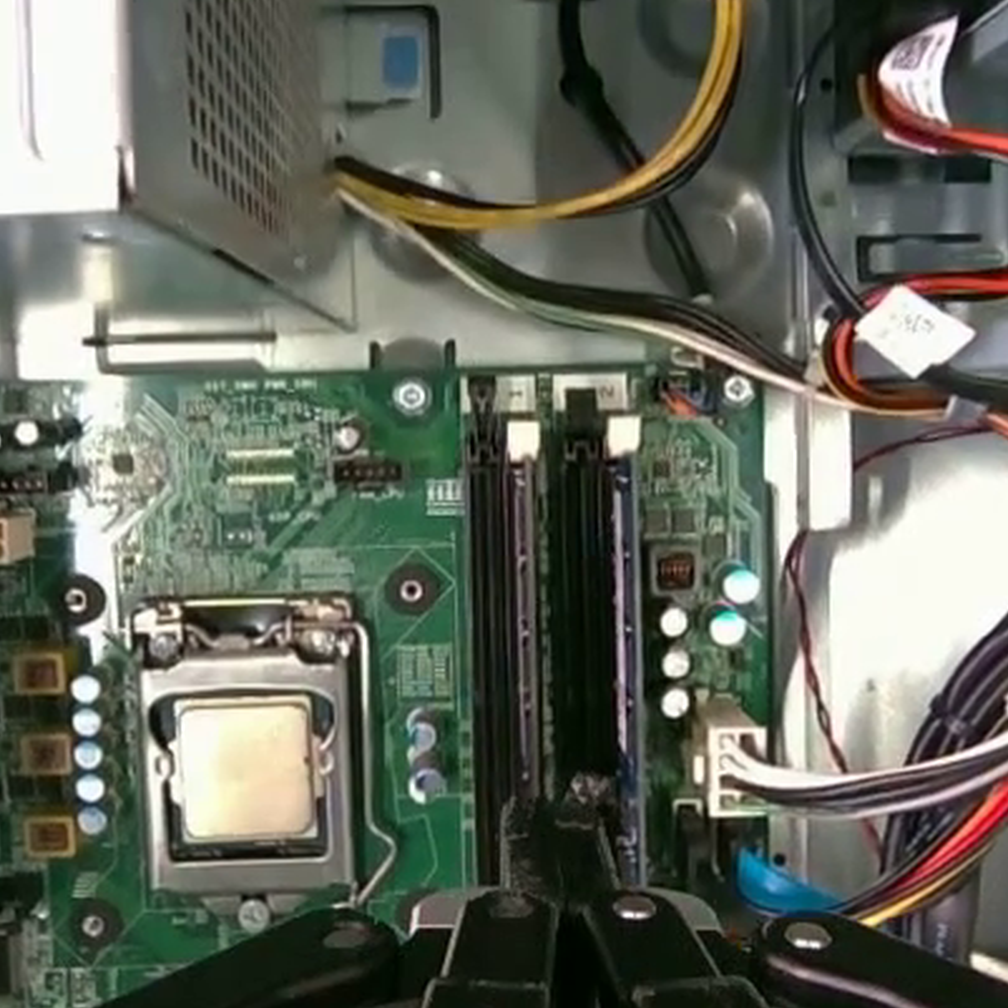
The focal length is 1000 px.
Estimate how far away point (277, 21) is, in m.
0.15
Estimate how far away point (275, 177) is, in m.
0.14
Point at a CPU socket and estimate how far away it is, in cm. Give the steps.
Location: (247, 692)
Edges: (247, 599), (247, 893)
Size in pixels = 893 - 599 = 294 px
Actual size ≈ 6.6 cm
Depth = focal length × actual size / size in pixels = 1000 × 6.6 / 294 = 22.4 cm
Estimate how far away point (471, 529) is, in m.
0.22
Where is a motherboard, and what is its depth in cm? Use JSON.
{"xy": [124, 672], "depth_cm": 22.1}
